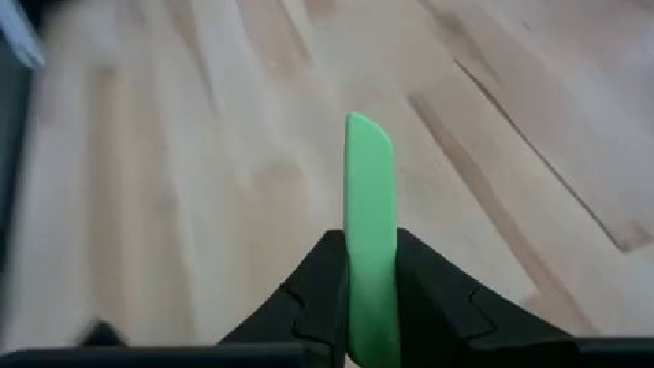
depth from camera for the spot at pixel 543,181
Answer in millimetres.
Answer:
246 mm
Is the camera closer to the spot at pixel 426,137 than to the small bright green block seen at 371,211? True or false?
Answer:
false
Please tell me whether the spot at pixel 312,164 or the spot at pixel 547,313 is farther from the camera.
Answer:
the spot at pixel 312,164
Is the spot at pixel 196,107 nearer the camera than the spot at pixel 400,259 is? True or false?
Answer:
false
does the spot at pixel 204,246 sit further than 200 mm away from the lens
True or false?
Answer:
true
